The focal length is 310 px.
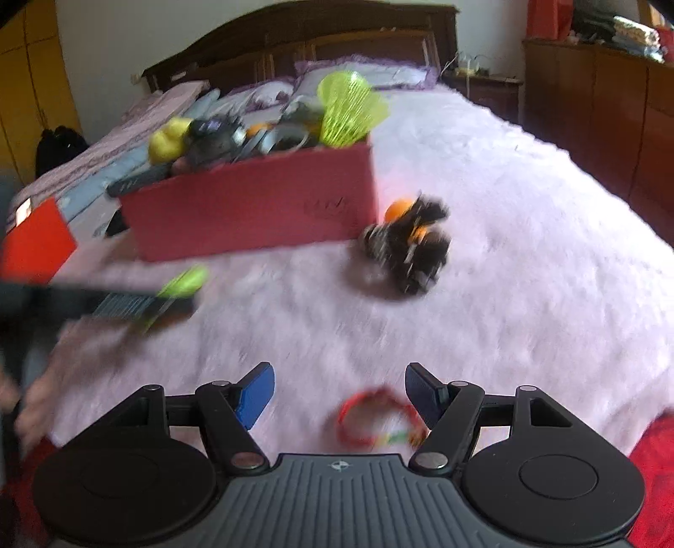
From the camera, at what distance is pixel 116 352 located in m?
0.221

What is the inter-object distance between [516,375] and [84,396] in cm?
32.3

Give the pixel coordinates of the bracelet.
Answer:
(371,417)

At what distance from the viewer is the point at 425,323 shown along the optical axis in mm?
199

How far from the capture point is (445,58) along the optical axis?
136.3cm

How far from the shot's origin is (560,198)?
29.5cm

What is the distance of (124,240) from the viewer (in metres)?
0.392

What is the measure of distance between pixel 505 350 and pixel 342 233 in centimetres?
17.0

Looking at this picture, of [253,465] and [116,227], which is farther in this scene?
[116,227]

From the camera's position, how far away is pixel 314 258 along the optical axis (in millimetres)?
270

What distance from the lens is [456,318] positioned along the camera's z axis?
197 mm

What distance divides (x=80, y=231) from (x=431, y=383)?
2.567ft

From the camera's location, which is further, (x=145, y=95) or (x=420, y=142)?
(x=145, y=95)

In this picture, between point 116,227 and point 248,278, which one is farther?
point 116,227

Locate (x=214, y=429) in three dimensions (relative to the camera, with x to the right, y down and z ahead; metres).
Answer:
(-0.031, 0.033, 0.067)

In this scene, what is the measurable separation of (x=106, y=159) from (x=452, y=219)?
1.193 metres

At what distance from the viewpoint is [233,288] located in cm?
25.7

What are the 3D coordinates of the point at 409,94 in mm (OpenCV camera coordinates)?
(264, -770, 1006)
